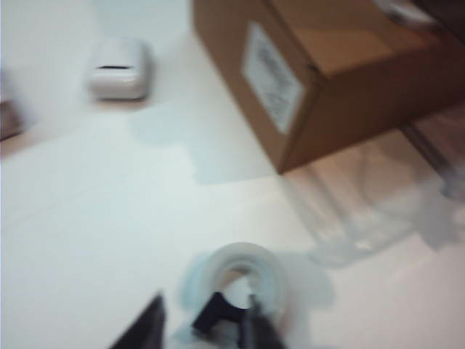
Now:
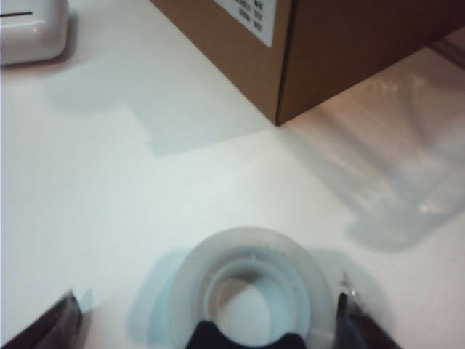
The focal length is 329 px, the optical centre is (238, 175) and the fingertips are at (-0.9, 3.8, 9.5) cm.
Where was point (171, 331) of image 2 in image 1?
[198, 295]
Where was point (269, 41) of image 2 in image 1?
[285, 131]
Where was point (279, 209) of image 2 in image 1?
[269, 233]
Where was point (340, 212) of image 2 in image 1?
[306, 240]
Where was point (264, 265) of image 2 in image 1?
[254, 266]
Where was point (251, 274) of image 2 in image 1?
[246, 269]
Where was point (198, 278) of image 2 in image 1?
[216, 268]
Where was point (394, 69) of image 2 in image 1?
[367, 143]
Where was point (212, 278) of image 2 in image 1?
[223, 269]
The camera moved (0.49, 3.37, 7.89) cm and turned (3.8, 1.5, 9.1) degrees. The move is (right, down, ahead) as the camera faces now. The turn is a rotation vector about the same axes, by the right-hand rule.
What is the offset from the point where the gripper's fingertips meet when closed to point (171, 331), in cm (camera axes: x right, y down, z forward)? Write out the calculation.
Match in image 1: (198, 295)
Lens distortion: small
Corrected for the turn = (198, 295) rotated by (-3.8, -1.5, -9.1) degrees = (210, 326)
Disparity in x = 210 - 171 = 39 px
Pixels from centre = 210 - 238 = -28 px
Depth = (focal length * move right - pixels from centre * move ahead) / disparity = (329 * 0.49 - (-28) * 7.89) / 39 = (161.21 - (-220.92)) / 39 = 382.13 / 39 = 9.8 cm
Right of the camera = (x - centre x) * depth / focal length = (171 - 238) * 9.8 / 329 = -2.0 cm
Down from the camera = (y - centre y) * depth / focal length = (331 - 175) * 9.8 / 329 = 4.6 cm
Offset = (right, down, depth) - fingertips = (-2.0, 4.6, 9.8) - (-0.9, 3.8, 9.5) = (-1.1, 0.8, 0.3) cm
Is that point where the fingertips would close? yes
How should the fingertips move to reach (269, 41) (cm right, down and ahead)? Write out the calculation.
Match in image 1: (285, 131)
Lens distortion: small
Corrected for the turn = (285, 131) rotated by (-3.8, -1.5, -9.1) degrees = (270, 147)
Disparity in y = 147 - 41 = 106 px
Pixels from centre = 147 - 175 = -28 px
Depth = (focal length * move down - pixels from centre * move ahead) / disparity = (329 * 3.37 - (-28) * 7.89) / 106 = (1108.73 - (-220.92)) / 106 = 1329.65 / 106 = 12.5 cm
Right of the camera = (x - centre x) * depth / focal length = (269 - 238) * 12.5 / 329 = 1.2 cm
Down from the camera = (y - centre y) * depth / focal length = (41 - 175) * 12.5 / 329 = -5.1 cm
Offset = (right, down, depth) - fingertips = (1.2, -5.1, 12.5) - (-0.9, 3.8, 9.5) = (2.1, -8.9, 3.0) cm
Is that point where the fingertips would close? no
